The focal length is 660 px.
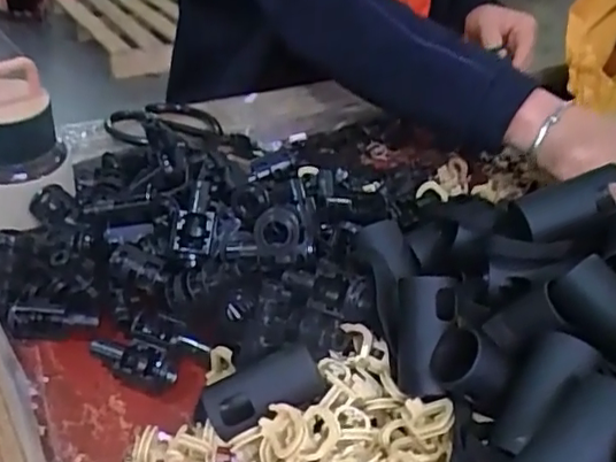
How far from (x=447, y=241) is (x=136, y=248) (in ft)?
0.644

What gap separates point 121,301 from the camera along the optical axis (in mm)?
435

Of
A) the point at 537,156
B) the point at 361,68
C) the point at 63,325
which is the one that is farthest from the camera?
the point at 361,68

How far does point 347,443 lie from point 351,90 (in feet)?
1.413

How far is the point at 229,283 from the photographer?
395 mm

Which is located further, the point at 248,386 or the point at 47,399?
the point at 47,399

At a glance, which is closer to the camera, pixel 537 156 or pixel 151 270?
pixel 151 270

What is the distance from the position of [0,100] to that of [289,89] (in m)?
0.303

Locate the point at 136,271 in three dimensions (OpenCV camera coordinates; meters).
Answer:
(-0.110, 0.026, 0.422)

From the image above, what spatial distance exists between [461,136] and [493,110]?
0.044 metres

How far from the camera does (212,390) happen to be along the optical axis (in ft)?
1.149

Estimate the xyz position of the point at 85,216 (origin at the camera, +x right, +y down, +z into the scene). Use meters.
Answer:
(-0.153, -0.010, 0.455)

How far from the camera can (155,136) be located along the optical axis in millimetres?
528

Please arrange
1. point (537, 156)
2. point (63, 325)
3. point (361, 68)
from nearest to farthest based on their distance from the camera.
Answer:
point (63, 325)
point (537, 156)
point (361, 68)

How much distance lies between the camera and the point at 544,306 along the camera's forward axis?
331 millimetres

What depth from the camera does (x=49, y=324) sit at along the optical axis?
0.419 meters

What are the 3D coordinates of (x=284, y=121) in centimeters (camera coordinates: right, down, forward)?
(-2.3, -10.7, 64.7)

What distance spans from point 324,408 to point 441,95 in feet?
1.473

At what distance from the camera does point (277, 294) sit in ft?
1.203

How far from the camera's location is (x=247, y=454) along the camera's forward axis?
0.355m

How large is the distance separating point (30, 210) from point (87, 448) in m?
0.195

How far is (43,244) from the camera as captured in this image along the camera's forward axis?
0.455m
